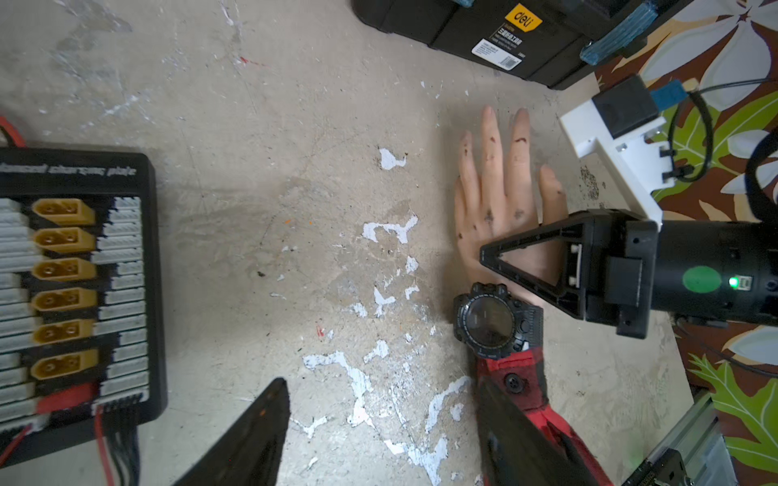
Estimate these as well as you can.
**Question:** Planning a pinch grasp on the black watch at (x=498, y=326): how wide is it (cm)? A rough figure will do. Answer in a sentence.
**Answer:** To grasp the black watch at (x=498, y=326), the gripper must open about 7 centimetres.

**Question:** How far into the scene is the black watch at (x=498, y=326), counting from the camera (cm)? A rough figure will do. Answer in a sentence.
**Answer:** The black watch at (x=498, y=326) appears at a camera distance of 22 centimetres.

